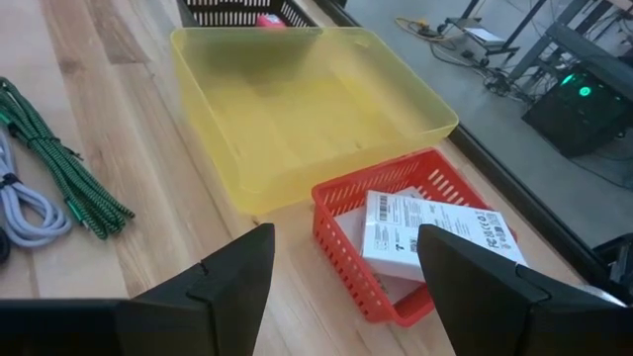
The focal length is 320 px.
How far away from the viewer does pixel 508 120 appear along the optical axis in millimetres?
2415

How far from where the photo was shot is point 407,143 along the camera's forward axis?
306 mm

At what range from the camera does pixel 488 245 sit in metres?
0.237

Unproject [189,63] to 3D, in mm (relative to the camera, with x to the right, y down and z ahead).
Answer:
(-129, -117, 323)

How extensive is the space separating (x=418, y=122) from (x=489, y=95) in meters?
2.593

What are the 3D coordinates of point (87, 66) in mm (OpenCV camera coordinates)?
(-235, -116, 325)

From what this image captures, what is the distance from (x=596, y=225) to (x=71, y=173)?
8.301 feet

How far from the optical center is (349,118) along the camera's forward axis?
0.400m

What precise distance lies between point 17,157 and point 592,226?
99.29 inches

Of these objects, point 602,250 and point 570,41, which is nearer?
point 602,250

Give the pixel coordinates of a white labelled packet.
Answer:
[415,232]

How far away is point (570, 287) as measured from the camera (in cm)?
6.5

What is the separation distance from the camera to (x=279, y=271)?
0.831 feet

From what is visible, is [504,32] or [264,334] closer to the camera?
[264,334]

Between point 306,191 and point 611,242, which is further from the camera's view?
point 611,242

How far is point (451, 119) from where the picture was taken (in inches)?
13.81

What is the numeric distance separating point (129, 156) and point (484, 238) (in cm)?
29.8

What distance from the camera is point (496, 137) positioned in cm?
220.8
